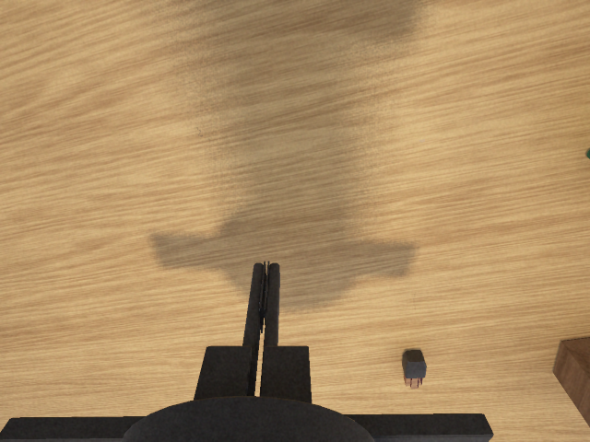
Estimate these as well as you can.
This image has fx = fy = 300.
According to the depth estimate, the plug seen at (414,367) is 20.9 cm from the camera.
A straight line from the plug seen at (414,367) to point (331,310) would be 7.3 cm long.
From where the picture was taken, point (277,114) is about 12.8 cm away.
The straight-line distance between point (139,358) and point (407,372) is 20.2 cm.
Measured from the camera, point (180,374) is 24.9 cm away.
